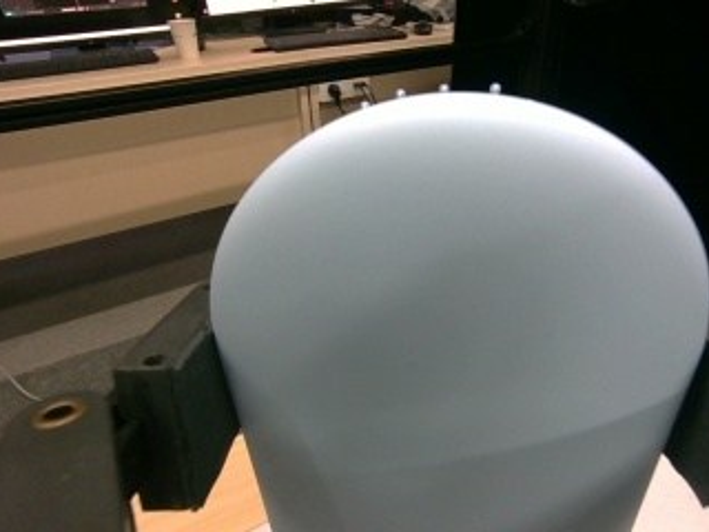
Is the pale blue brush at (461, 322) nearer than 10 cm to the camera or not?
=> yes
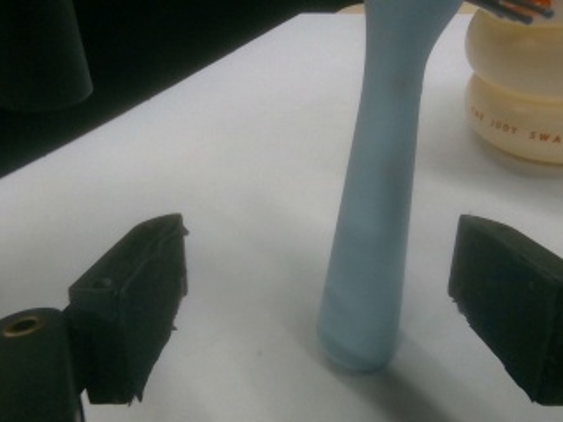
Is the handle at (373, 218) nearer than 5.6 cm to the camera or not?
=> no
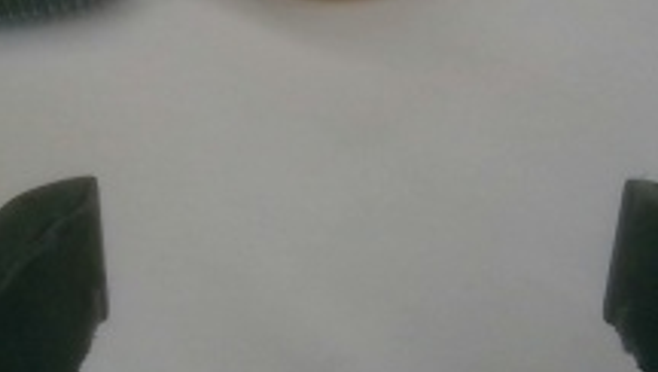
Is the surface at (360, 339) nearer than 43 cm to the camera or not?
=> yes
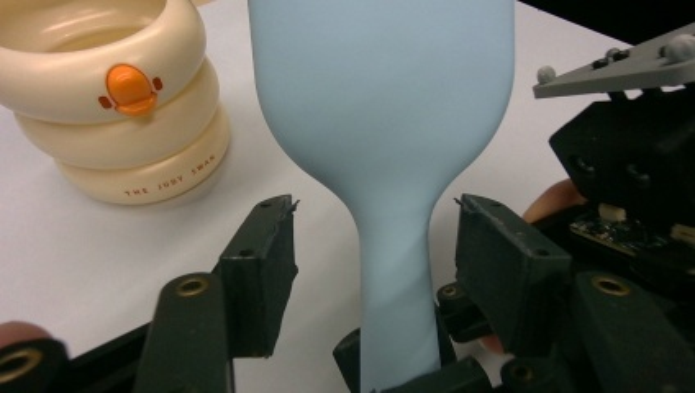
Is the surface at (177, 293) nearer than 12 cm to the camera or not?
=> yes
